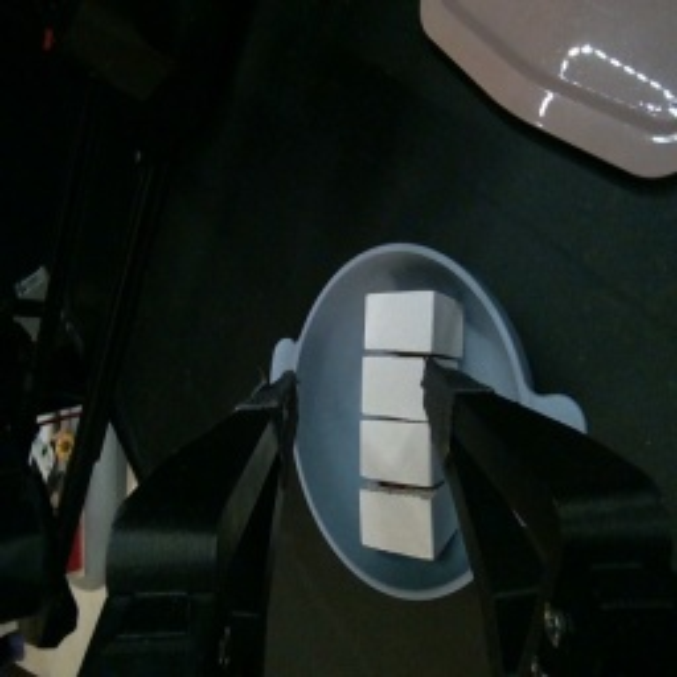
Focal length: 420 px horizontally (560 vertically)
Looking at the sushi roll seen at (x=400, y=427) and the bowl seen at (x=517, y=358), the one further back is the sushi roll.
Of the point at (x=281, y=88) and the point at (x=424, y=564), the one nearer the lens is the point at (x=424, y=564).
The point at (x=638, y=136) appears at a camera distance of 16.8cm.
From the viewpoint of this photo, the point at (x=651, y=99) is 16.7cm away.
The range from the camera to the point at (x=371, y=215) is 25.3cm.
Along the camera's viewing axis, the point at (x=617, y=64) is 17.5cm out.
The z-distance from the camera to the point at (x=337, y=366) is 23.3cm.
